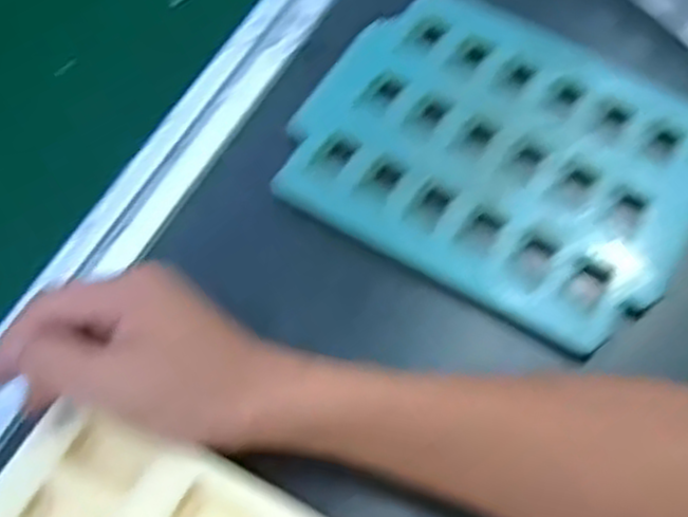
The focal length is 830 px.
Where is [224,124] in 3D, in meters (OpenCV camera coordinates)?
(-0.072, -0.081, 0.504)

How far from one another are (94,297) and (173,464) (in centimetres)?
8.1

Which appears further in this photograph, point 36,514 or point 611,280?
point 611,280

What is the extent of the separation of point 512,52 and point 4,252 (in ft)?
2.568

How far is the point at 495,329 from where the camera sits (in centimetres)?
44.6

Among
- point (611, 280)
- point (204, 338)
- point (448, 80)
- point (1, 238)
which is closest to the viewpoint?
point (204, 338)

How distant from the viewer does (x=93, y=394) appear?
35.5cm

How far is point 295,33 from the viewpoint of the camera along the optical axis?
535 mm

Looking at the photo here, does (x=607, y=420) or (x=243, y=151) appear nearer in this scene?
(x=607, y=420)

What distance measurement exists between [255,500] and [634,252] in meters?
0.248

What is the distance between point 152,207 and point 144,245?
26 millimetres

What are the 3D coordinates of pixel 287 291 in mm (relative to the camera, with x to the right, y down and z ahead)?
(-32, 19, 475)

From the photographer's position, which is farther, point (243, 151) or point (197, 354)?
point (243, 151)

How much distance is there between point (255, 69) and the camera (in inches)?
20.51

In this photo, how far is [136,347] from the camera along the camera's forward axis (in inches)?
14.34

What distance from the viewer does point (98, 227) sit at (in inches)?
18.13

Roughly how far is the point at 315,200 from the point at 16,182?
75.3 cm

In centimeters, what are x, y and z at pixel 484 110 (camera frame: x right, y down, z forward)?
(8.5, -9.0, 50.1)

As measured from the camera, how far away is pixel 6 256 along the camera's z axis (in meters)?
1.078

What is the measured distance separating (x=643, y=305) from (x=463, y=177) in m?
0.121

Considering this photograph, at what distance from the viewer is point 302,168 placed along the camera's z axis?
48.3cm

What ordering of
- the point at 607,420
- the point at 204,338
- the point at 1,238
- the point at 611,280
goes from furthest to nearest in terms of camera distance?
the point at 1,238 → the point at 611,280 → the point at 204,338 → the point at 607,420

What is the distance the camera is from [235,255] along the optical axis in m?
0.472
